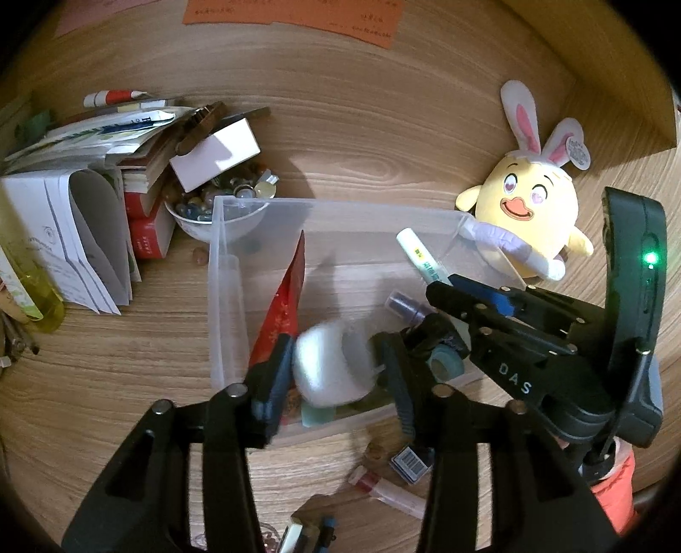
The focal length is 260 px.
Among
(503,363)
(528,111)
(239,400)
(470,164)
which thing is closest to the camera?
(239,400)

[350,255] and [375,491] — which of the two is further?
[350,255]

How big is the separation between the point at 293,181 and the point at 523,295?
0.871 ft

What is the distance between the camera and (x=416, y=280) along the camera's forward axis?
0.919 ft

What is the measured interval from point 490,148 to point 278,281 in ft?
1.156

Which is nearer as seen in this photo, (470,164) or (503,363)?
(503,363)

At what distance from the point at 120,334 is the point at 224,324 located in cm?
13.0

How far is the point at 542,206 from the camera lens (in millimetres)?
244

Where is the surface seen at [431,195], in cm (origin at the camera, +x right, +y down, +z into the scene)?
(13.6, -11.9, 36.3)

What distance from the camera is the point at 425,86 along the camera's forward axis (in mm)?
232

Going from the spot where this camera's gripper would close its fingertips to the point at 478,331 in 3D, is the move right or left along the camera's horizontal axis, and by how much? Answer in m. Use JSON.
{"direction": "right", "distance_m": 0.071}

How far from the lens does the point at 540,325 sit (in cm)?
13.5

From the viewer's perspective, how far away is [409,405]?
0.231 feet

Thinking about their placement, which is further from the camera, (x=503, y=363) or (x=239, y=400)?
(x=503, y=363)

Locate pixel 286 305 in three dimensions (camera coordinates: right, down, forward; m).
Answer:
(-0.031, 0.018, 0.147)

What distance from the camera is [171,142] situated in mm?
165

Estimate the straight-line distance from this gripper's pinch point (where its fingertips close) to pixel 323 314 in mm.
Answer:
93

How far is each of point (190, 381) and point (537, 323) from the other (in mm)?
244

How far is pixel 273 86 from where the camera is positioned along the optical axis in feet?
0.670

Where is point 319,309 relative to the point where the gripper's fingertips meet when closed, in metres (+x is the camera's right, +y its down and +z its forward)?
(-0.018, -0.005, 0.094)

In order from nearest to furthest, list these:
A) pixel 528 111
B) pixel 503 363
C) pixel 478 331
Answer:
pixel 503 363 → pixel 478 331 → pixel 528 111

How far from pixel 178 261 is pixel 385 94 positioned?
27.8 centimetres

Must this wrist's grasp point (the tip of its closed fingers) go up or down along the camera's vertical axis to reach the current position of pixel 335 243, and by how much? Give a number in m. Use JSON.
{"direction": "up", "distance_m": 0.063}

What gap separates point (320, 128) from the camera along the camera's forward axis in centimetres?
25.4

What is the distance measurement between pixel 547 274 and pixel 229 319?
335mm

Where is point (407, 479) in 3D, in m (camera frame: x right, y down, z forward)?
(0.047, 0.142, 0.136)

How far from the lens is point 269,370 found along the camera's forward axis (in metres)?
0.084
